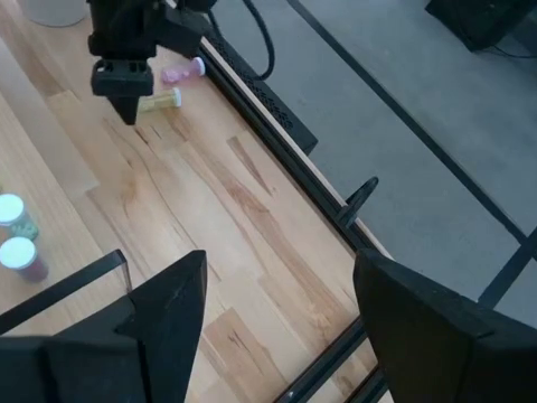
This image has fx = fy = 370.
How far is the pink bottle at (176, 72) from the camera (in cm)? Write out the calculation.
Real size: about 7.0 cm
Endpoints: (161, 77), (204, 64)
Size in pixels = sqrt((204 - 161)^2 + (77 - 64)^2) = 45 px
Distance = focal length * real size / size in pixels = 370 * 7.0 / 45 = 57.6 cm
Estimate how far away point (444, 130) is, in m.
2.04
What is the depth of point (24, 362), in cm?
3.6
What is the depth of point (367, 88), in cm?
204.0
